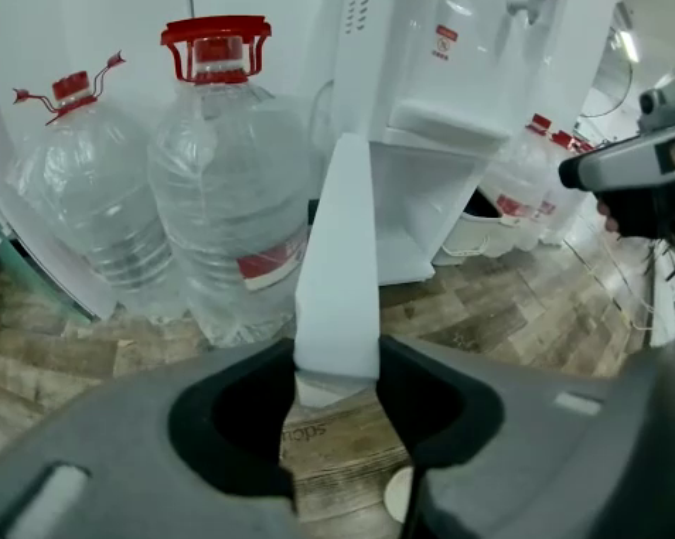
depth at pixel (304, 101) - 15.3 inches
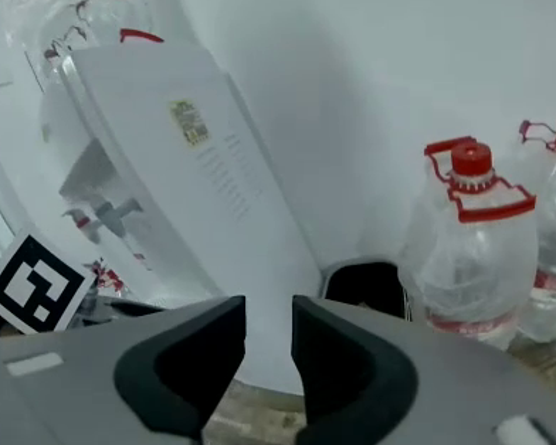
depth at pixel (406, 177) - 16.3 inches
